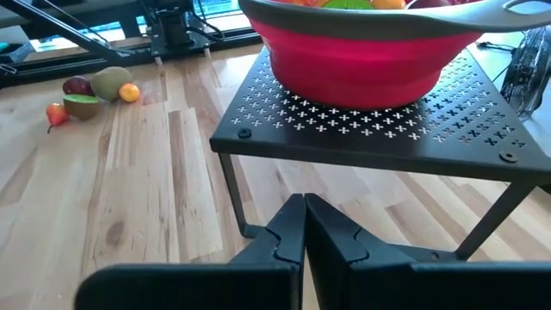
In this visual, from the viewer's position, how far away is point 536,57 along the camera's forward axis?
1446 mm

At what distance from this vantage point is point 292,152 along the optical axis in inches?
7.50

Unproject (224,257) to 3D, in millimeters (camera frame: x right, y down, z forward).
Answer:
(-57, 102, 274)

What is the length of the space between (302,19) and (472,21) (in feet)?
0.252

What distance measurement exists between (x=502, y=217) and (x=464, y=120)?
3.03 inches

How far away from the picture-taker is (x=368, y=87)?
0.594ft

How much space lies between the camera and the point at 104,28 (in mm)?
816

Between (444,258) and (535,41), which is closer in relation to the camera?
(444,258)

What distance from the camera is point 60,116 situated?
448 mm

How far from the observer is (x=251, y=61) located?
0.601 m

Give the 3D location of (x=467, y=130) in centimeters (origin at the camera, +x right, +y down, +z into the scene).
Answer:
(12.9, -1.6, 19.2)

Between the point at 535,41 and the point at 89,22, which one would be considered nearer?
the point at 89,22

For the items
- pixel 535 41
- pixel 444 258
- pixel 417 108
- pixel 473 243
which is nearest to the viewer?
pixel 417 108

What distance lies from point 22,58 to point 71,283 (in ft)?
2.037

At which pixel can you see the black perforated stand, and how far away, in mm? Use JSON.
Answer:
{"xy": [379, 129], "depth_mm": 197}

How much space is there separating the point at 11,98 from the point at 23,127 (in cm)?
12.9

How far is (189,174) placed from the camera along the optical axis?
36.0 centimetres

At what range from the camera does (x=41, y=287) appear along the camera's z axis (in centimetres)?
25.8
